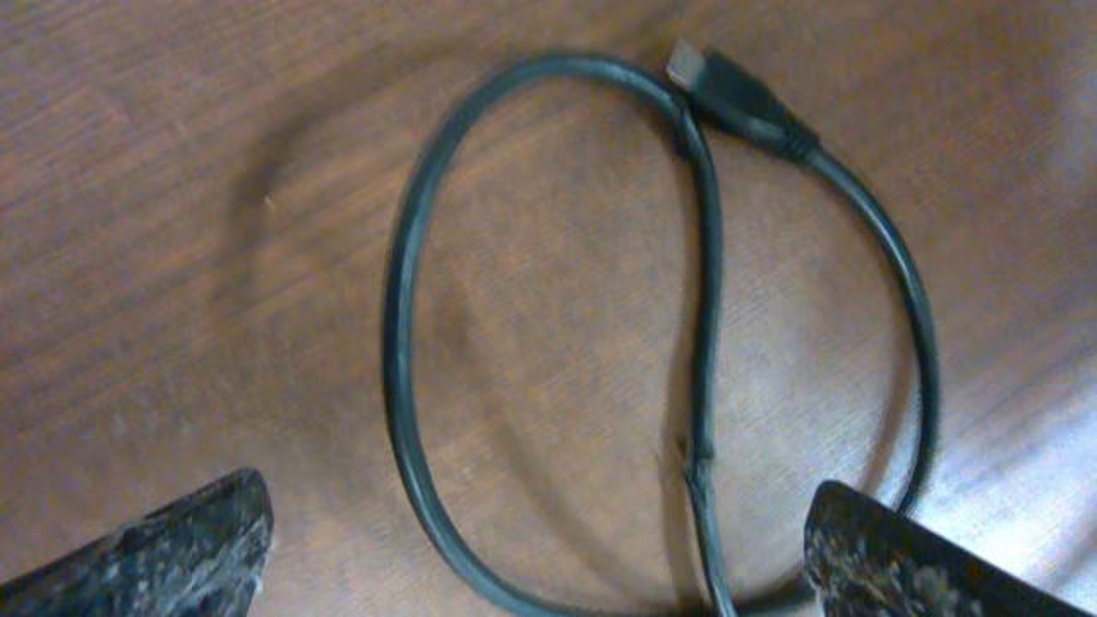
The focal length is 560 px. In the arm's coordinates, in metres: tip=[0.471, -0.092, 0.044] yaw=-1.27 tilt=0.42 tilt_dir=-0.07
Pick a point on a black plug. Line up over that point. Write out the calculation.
Black plug: pixel (732, 100)
Going straight down, the gripper lands at: (513, 423)
Error right in the image ≈ 0.056 m
Error up in the image ≈ 0.085 m
Image right, in the arm's axes = (cos(yaw), sin(yaw)) = (cos(-1.27), sin(-1.27)) = (0.296, -0.955)
Image up, in the arm's axes = (-sin(yaw), cos(yaw)) = (0.955, 0.296)
Move = error right × image right + error up × image up = 0.056 × (0.296, -0.955) + 0.085 × (0.955, 0.296) = (0.098, -0.028) m
Goal = tip + move = (0.471, -0.092) + (0.098, -0.028) = (0.569, -0.120) m
Distance to move = √(0.098² + (-0.028)²) = 0.102 m
Lined up before moving (within 0.02 m)? 0.102 ≥ 0.02, so no
